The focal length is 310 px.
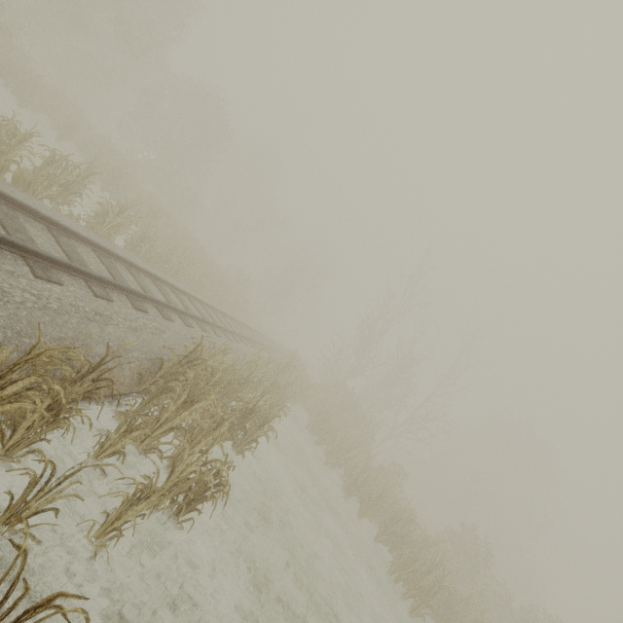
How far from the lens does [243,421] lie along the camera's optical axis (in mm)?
7801

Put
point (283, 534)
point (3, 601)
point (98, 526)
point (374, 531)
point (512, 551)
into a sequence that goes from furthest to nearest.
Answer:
1. point (512, 551)
2. point (374, 531)
3. point (283, 534)
4. point (98, 526)
5. point (3, 601)

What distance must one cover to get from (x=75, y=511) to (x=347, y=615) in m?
6.94

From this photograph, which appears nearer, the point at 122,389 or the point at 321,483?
the point at 122,389

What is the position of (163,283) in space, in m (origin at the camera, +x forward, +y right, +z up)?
(10.62, -5.06, 0.95)

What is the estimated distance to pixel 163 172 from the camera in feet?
91.2

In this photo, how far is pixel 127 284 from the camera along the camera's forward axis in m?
7.81

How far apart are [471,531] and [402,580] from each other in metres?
12.4

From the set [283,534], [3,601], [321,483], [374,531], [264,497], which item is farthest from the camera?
[374,531]

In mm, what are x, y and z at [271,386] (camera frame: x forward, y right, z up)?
(12453, -1615, -3016)

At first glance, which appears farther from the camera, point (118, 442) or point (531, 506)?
point (531, 506)

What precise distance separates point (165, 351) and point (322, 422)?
11561 millimetres

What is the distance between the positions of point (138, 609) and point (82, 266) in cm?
590

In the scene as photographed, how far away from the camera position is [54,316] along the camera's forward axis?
485cm

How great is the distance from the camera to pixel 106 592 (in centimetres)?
363

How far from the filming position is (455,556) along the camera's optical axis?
66.6ft

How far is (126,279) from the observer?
8180 millimetres

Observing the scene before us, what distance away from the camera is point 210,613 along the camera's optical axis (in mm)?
4535

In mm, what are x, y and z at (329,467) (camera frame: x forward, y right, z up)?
(15297, 884, -7672)

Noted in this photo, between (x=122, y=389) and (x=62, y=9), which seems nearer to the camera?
(x=122, y=389)

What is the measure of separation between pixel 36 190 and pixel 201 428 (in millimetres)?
7951
